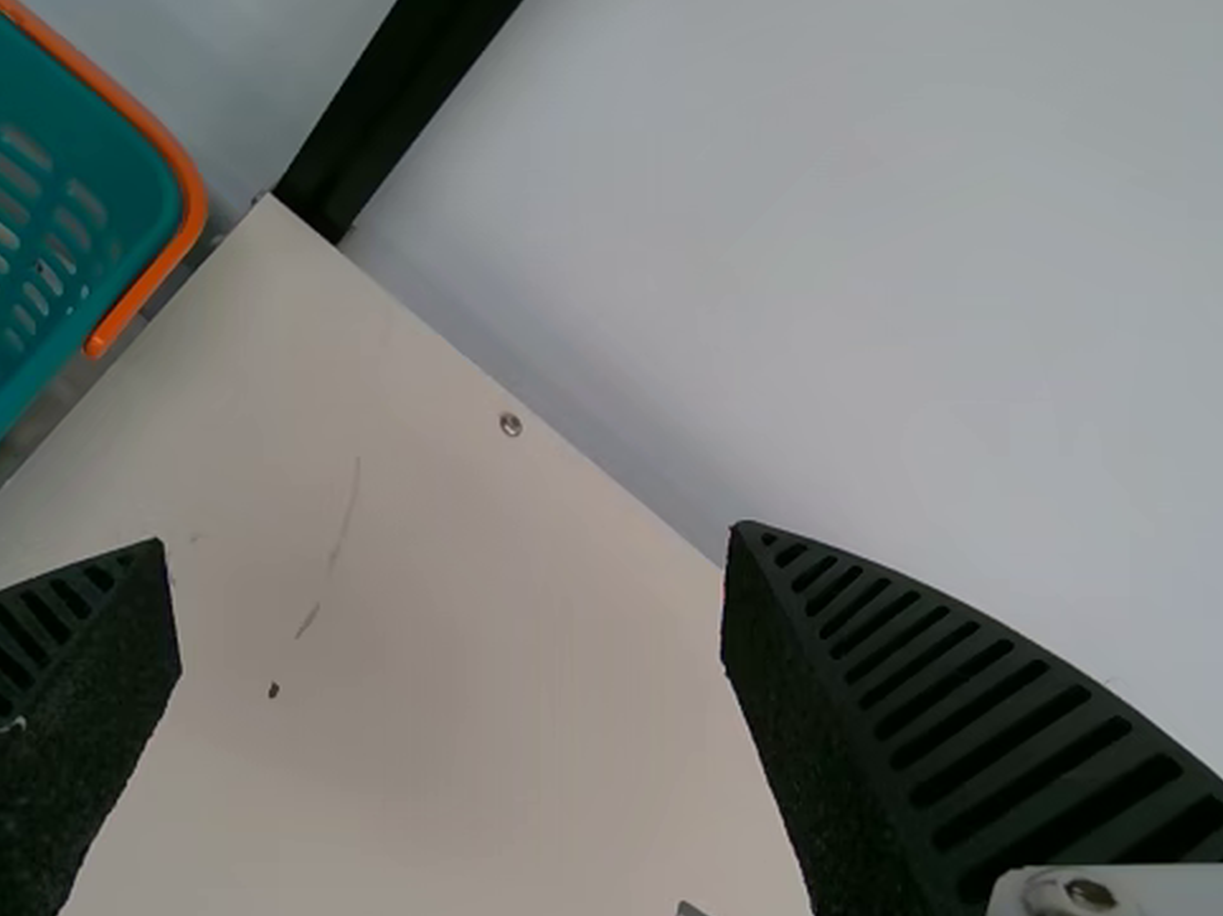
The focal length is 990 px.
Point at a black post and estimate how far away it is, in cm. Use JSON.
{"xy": [409, 87], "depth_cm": 44.8}
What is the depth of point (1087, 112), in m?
0.408
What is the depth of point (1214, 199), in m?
0.417
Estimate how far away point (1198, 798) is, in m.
0.081
